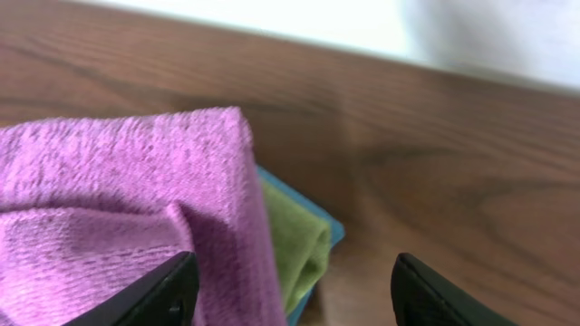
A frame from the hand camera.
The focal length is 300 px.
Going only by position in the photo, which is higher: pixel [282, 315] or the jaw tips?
The jaw tips
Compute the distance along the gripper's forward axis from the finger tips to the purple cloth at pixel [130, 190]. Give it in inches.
1.5 in
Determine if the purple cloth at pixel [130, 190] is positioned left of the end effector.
Yes
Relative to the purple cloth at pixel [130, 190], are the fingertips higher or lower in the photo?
Lower
